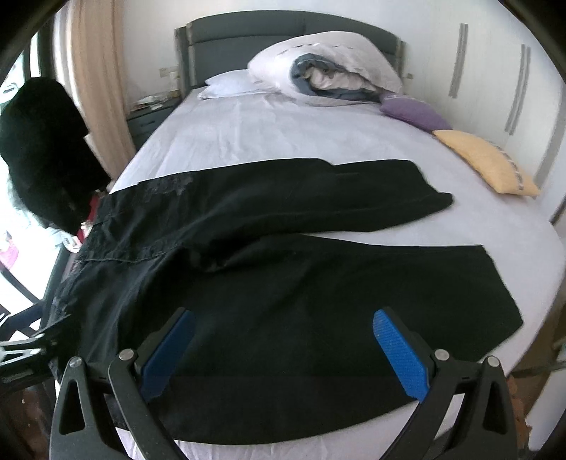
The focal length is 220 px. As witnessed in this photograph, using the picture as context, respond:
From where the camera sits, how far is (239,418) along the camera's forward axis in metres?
0.11

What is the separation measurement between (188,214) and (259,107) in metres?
0.47

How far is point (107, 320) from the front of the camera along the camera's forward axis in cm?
14.4

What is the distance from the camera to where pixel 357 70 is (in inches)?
30.19

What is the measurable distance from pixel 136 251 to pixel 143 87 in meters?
2.16

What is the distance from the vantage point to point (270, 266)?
192 millimetres

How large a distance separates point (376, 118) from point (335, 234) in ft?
1.80

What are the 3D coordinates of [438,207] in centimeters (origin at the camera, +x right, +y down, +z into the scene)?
(23.5, -5.9, 26.4)

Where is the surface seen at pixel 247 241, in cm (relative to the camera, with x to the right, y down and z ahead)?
(-3.4, -0.5, 20.7)

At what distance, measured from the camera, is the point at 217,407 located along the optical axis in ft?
0.37

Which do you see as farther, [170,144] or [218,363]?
[170,144]

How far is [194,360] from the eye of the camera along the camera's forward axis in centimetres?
13.5

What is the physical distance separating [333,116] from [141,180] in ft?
1.62

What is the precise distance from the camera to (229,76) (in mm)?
982

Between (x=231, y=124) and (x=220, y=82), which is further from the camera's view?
(x=220, y=82)

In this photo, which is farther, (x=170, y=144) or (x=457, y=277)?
(x=170, y=144)

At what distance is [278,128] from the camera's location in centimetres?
40.6
